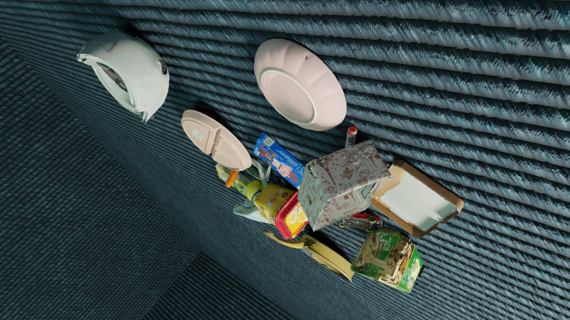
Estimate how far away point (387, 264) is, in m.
0.86
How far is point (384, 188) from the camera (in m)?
0.67
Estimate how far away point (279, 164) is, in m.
0.96
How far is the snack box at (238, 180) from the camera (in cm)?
132.0
